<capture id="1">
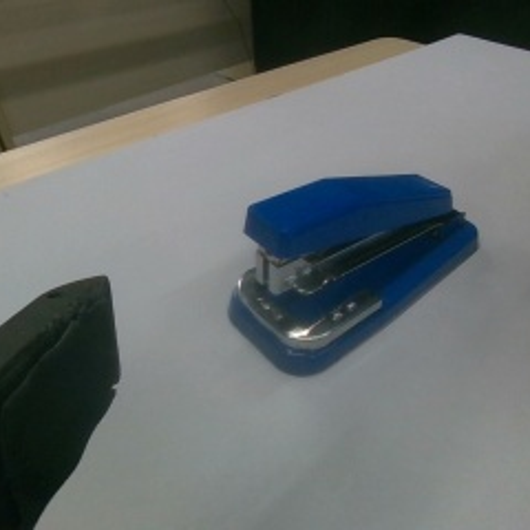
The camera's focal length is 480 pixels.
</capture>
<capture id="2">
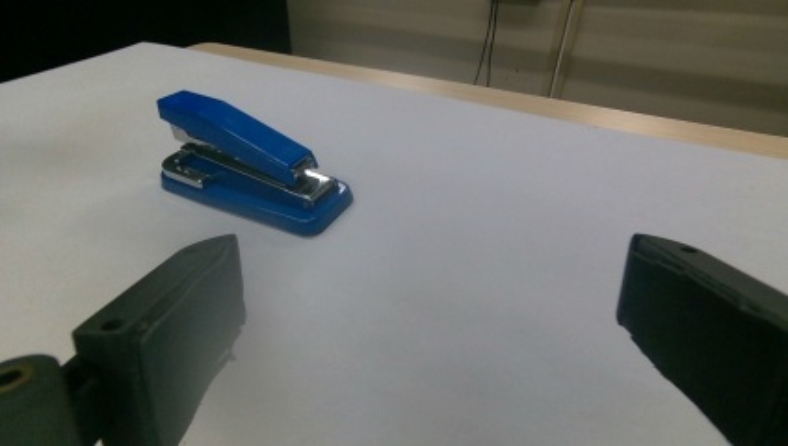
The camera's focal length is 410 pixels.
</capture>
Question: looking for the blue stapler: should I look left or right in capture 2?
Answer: left

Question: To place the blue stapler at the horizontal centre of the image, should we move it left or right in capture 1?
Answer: left

